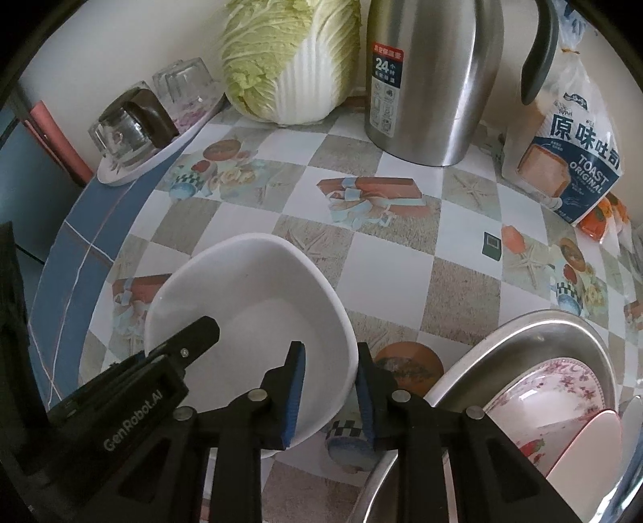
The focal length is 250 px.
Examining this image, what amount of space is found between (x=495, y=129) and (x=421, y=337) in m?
0.33

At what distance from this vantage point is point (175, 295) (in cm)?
12.6

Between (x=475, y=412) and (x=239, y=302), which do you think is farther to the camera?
(x=239, y=302)

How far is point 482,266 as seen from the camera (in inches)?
6.92

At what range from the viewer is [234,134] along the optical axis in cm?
25.5

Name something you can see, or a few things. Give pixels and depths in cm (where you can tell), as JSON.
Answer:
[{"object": "white bowl", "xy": [257, 298], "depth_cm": 16.2}, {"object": "floral bowl", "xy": [555, 394]}, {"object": "metal basin", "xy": [555, 334]}, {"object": "steel thermos jug", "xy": [434, 81]}, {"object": "napa cabbage", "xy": [289, 60]}, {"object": "pink plate", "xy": [587, 455]}]

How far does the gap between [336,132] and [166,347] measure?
0.864ft

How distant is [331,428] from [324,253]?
12.7cm

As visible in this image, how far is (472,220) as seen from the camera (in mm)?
191

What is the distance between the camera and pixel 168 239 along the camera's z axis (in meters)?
0.21

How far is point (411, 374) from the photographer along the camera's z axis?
0.15 meters

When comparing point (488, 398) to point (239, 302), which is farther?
point (239, 302)

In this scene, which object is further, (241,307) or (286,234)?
(286,234)

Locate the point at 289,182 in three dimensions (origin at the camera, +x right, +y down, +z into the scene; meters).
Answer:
(-0.034, -0.095, 0.217)

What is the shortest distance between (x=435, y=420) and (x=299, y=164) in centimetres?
23.6

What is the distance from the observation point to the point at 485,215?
0.19 metres

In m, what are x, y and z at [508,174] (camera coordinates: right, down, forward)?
(0.205, -0.122, 0.202)

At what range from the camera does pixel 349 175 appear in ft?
0.71
